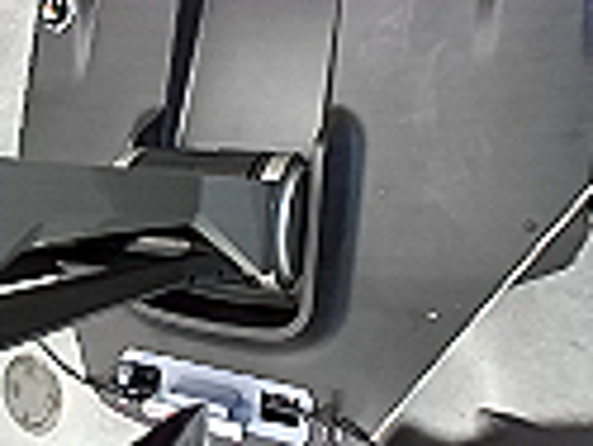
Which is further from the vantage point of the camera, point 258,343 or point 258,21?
point 258,21

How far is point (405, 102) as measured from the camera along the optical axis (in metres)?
0.393

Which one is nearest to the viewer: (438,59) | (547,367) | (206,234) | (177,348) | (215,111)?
(206,234)

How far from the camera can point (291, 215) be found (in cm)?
34.2

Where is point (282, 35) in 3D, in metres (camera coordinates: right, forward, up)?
(-0.016, 0.485, 0.213)

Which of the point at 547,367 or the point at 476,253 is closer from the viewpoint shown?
the point at 476,253

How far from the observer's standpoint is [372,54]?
405 millimetres

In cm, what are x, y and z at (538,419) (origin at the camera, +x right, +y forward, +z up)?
(35.0, 63.1, -28.6)

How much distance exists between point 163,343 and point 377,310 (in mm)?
234

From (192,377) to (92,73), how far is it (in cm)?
38.0

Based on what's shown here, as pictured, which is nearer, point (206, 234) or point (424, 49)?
point (206, 234)

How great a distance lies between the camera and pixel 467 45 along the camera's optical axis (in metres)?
0.383

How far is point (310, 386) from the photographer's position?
39.5cm

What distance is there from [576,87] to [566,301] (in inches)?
14.61

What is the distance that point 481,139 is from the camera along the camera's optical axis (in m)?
0.374

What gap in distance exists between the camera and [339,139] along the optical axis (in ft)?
1.289

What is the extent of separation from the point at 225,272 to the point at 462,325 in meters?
0.202

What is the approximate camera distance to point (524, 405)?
636mm

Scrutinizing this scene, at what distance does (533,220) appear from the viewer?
0.357 meters

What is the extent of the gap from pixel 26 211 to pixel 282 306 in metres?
0.308

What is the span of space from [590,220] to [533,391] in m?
0.387

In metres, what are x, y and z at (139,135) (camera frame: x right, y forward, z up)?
(-0.175, 0.474, 0.099)

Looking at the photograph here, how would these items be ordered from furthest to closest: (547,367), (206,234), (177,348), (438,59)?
(547,367), (177,348), (438,59), (206,234)
